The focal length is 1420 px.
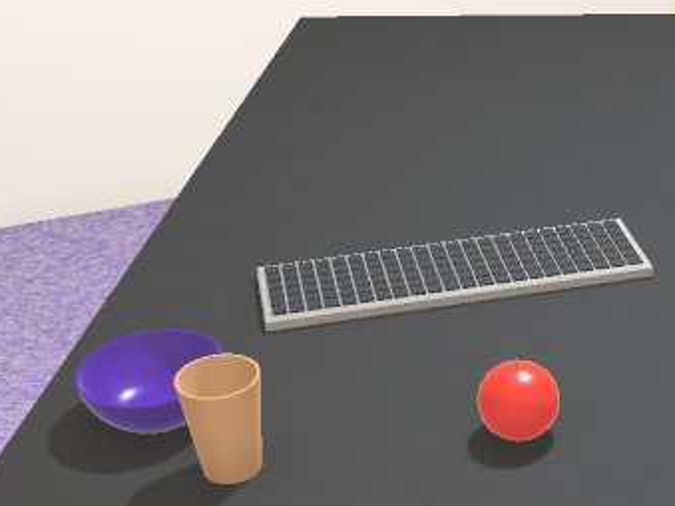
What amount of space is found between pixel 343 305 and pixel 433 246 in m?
0.159

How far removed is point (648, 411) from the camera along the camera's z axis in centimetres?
133.3

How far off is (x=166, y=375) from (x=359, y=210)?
0.431 meters

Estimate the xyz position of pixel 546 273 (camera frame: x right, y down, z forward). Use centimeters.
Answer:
(23.1, 2.2, 156.3)

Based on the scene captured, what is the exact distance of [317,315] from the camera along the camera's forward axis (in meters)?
1.539

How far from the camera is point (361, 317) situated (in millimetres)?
1547

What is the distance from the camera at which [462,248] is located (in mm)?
1644

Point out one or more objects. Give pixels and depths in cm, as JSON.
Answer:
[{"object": "bowl", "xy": [140, 377], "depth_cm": 145.3}, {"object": "keyboard", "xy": [449, 273], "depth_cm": 158.5}]

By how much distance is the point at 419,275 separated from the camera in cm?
158.7

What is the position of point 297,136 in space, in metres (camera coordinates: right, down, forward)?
(-0.054, -0.162, 2.026)

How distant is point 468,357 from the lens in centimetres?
145.4

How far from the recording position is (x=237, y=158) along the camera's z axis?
1975 millimetres

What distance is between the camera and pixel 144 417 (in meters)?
1.337
